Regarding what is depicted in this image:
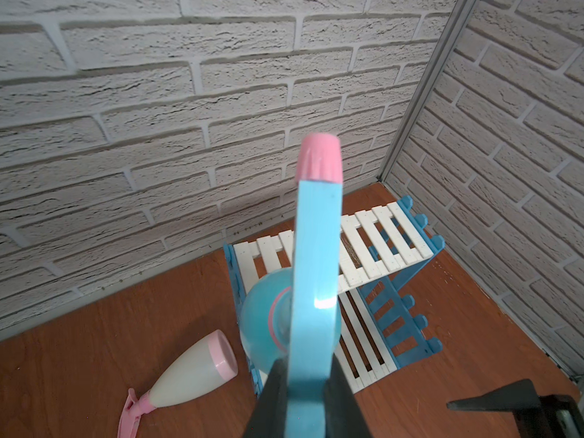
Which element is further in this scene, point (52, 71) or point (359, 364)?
point (359, 364)

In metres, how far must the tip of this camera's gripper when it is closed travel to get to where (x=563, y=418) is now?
0.325

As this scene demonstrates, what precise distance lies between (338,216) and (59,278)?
63.4 cm

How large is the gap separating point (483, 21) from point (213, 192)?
69.7cm

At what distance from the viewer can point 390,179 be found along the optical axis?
2.936 ft

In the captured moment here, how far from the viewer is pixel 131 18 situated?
311mm

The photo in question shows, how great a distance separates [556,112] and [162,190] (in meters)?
0.790

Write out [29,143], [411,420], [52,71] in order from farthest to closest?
[411,420]
[29,143]
[52,71]

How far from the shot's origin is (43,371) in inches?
18.21

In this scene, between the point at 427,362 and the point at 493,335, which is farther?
the point at 493,335

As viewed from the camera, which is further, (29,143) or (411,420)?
(411,420)

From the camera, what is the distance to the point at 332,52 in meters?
0.474

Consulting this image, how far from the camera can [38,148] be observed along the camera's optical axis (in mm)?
348

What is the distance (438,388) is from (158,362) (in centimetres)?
57.2

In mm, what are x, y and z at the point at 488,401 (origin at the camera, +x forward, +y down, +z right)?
(243, 182, 210)

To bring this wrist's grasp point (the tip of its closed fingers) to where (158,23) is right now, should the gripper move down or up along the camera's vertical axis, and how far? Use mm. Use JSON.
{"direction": "up", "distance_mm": 281}

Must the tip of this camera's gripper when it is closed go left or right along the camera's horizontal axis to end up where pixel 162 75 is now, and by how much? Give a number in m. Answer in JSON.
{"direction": "left", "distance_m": 0.187}

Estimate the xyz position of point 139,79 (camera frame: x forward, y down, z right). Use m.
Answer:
(0.354, -0.177, -0.205)

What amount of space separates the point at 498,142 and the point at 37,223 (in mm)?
922

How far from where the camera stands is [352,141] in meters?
0.694

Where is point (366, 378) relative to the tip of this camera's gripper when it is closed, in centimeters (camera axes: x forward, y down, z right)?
(38.5, 24.9, 14.6)

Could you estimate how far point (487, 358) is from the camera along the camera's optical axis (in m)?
0.532

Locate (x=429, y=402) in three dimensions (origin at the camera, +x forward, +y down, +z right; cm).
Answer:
(47.5, 35.2, 28.3)

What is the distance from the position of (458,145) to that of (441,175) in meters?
0.096

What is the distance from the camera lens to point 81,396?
445 millimetres

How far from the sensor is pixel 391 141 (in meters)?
0.795

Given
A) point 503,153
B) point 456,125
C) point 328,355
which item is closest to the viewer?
point 328,355
